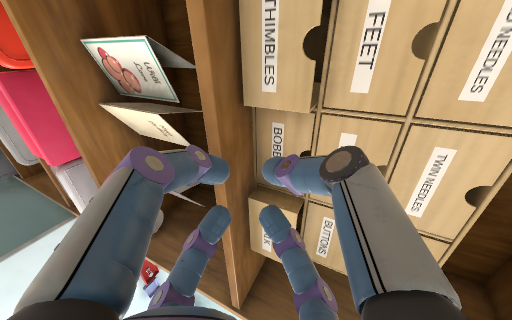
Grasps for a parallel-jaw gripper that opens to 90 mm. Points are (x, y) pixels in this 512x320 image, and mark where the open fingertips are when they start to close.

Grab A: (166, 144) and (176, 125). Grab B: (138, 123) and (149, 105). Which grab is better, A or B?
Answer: A

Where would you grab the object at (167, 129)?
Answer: [[160, 141], [173, 120]]

